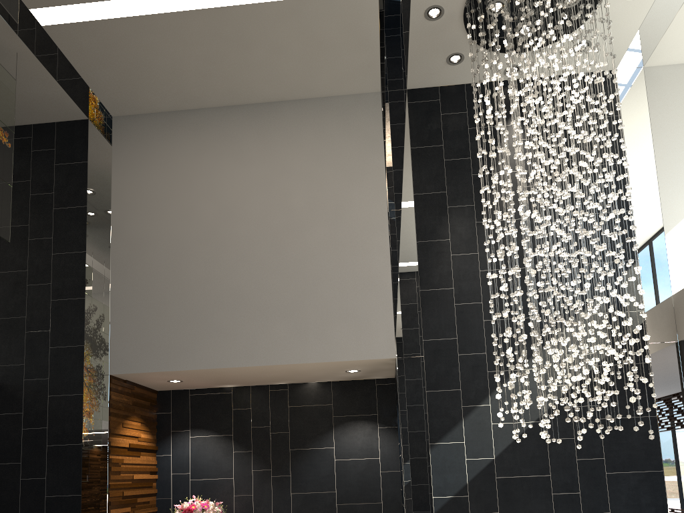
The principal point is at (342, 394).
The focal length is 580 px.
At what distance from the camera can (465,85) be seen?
658 centimetres

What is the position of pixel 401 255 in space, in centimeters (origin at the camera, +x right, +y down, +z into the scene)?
(66, -154, 637)

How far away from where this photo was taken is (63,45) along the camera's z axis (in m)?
5.75

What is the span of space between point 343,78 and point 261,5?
1.30 metres

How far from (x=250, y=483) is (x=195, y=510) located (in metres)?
0.84

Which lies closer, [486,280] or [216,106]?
[486,280]

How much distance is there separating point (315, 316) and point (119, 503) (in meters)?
3.04

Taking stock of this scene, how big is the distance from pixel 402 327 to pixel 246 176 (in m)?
2.55

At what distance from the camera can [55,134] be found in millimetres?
6924

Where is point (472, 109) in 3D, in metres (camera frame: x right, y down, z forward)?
(1.48, -3.24, 6.53)

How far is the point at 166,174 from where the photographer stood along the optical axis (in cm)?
674

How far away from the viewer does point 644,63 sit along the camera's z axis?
20.9 feet

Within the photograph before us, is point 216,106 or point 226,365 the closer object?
point 226,365

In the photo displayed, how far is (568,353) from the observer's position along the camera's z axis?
6074 millimetres

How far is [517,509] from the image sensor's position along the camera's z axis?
5.91 m

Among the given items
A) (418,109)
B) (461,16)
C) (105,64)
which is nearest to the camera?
(461,16)

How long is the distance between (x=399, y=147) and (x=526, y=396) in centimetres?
352

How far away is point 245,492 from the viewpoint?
24.5ft

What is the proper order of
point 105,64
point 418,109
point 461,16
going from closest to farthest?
point 461,16 < point 105,64 < point 418,109

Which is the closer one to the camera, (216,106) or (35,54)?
(35,54)

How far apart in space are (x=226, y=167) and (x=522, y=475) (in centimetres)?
477

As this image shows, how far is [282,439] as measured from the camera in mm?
7508

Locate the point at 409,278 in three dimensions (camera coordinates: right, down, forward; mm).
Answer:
(737, -1274, 6327)
